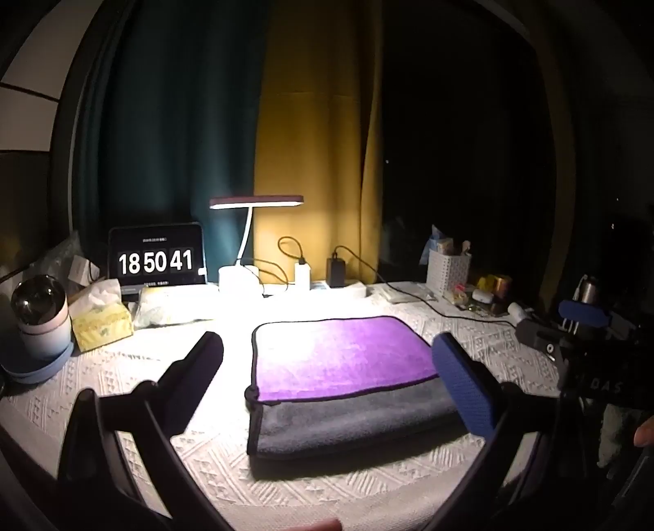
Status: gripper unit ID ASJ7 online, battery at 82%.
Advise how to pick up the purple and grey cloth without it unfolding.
Grip all the layers together.
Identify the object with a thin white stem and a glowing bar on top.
It is a desk lamp that is switched on.
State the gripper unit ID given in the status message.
The gripper unit ID is ASJ7.
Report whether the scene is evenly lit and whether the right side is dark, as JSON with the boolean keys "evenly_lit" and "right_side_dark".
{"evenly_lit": false, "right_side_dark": true}
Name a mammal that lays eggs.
The platypus.
how far away is point (481, 126) from the camera in this shot
[cm] Answer in a sentence.
In this image, the depth of point (481, 126) is roughly 69.6 cm.
